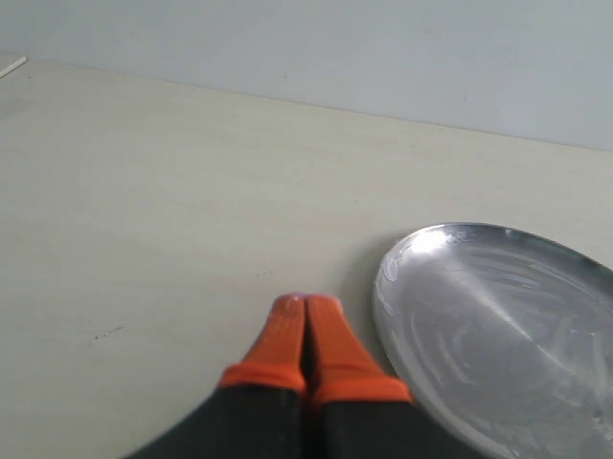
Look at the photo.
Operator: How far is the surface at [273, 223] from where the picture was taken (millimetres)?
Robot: Approx. 406 mm.
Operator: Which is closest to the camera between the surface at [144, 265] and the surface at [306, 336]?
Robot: The surface at [306, 336].
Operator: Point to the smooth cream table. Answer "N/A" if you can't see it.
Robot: [144, 210]
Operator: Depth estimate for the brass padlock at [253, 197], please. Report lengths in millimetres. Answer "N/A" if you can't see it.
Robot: N/A
